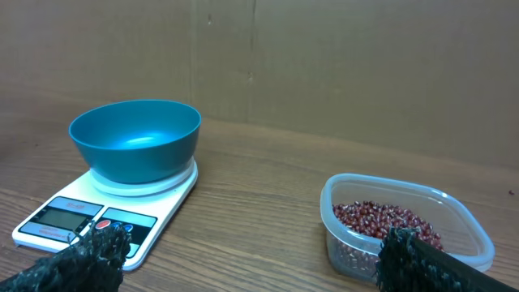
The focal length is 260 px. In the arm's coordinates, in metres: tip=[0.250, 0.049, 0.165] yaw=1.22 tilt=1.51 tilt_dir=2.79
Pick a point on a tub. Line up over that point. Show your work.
Tub: at (340, 191)
Spot straight below the gripper: below the picture
Gap right in the picture ≈ 0.112 m
Gap up in the picture ≈ 0.197 m
Picture right, in the arm's axes = (cos(yaw), sin(yaw)) = (cos(1.22), sin(1.22)) = (0.344, 0.939)
Picture up, in the arm's axes = (-sin(yaw), cos(yaw)) = (-0.939, 0.344)
Move = gap right × picture right + gap up × picture up = 0.112 × (0.344, 0.939) + 0.197 × (-0.939, 0.344) = (-0.146, 0.173) m
Goal = tip + move = (0.250, 0.049) + (-0.146, 0.173) = (0.104, 0.222) m
Distance to move = √((-0.146)² + 0.173²) = 0.226 m
Lined up to begin with (within 0.02 m)? 0.226 ≥ 0.02, so no
